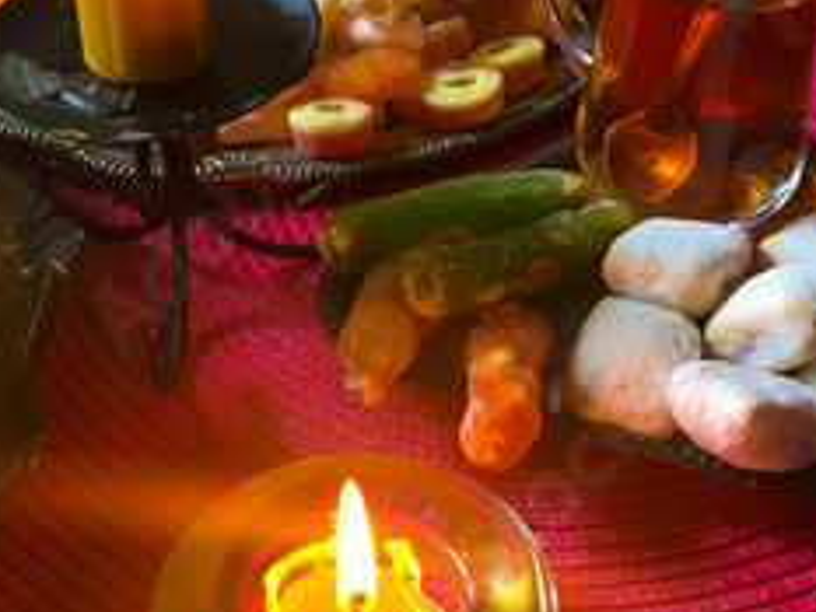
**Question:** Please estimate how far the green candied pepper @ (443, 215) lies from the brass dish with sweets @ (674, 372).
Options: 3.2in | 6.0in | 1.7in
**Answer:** 3.2in

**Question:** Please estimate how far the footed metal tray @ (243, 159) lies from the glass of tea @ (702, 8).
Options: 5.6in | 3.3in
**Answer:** 5.6in

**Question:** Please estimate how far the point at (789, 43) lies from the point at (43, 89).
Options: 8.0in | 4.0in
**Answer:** 8.0in

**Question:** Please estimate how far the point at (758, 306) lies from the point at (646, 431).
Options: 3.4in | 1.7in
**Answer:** 1.7in

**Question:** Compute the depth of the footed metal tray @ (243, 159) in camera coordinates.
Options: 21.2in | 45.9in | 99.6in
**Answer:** 21.2in

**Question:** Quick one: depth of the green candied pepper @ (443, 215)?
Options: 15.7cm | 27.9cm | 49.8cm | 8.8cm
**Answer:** 49.8cm

